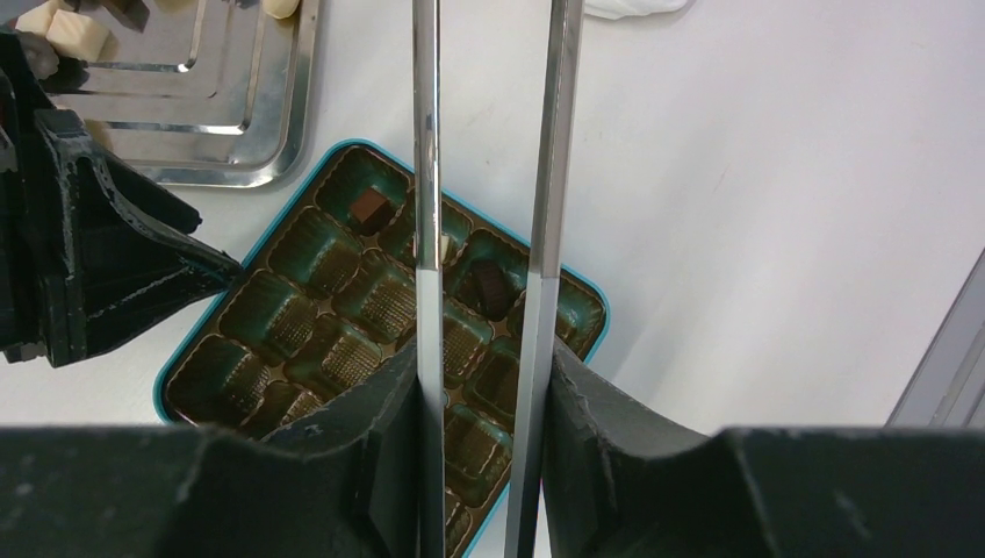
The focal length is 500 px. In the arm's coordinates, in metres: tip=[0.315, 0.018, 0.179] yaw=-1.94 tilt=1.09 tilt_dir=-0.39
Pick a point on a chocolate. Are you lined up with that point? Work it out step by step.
Chocolate: at (371, 209)
Where the gripper would land if lowered vertically: (477, 360)
Gap right in the picture ≈ -0.062 m
Gap up in the picture ≈ 0.085 m
Picture right, in the arm's axes = (cos(yaw), sin(yaw)) = (cos(-1.94), sin(-1.94)) = (-0.361, -0.933)
Picture up, in the arm's axes = (-sin(yaw), cos(yaw)) = (0.933, -0.361)
Move = gap right × picture right + gap up × picture up = -0.062 × (-0.361, -0.933) + 0.085 × (0.933, -0.361) = (0.102, 0.027) m
Goal = tip + move = (0.315, 0.018) + (0.102, 0.027) = (0.417, 0.045) m
Length of the move = √(0.102² + 0.027²) = 0.106 m
Lined up (within 0.02 m)? 0.106 ≥ 0.02, so no
